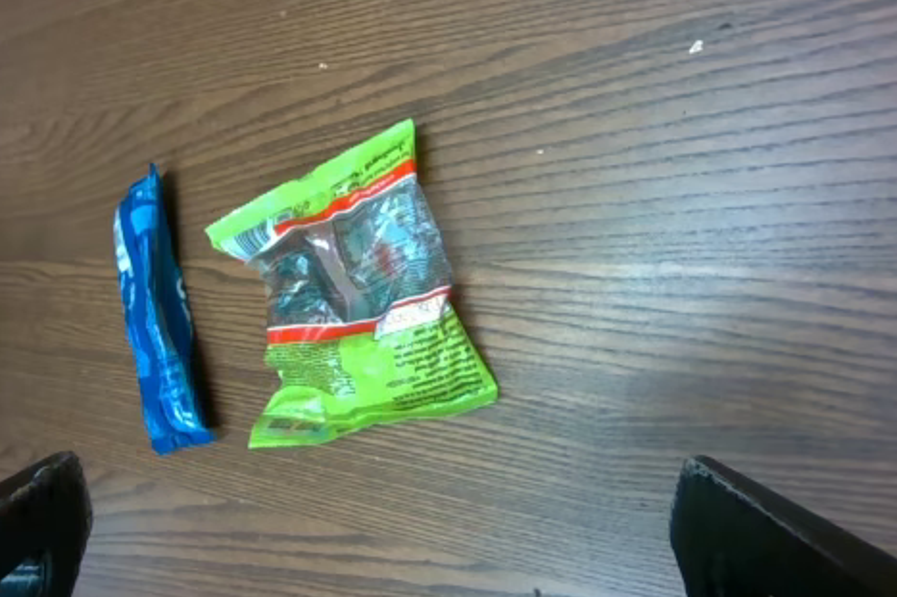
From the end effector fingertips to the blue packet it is 365 millimeters.
